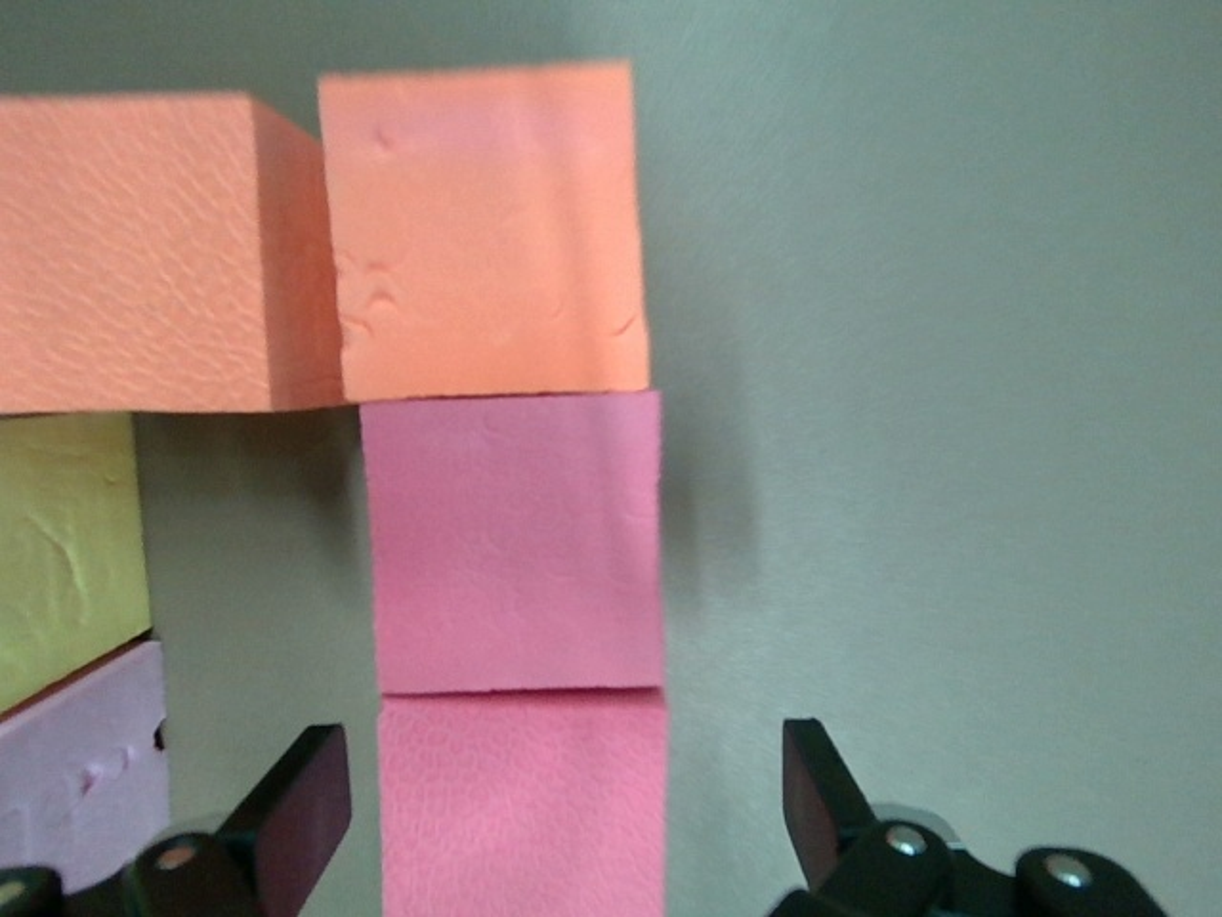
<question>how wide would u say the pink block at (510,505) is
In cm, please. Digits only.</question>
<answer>5.5</answer>
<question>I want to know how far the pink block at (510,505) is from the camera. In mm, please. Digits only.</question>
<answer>143</answer>
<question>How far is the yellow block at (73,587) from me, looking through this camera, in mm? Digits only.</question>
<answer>181</answer>
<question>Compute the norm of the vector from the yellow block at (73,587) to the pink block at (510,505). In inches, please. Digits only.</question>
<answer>4.8</answer>
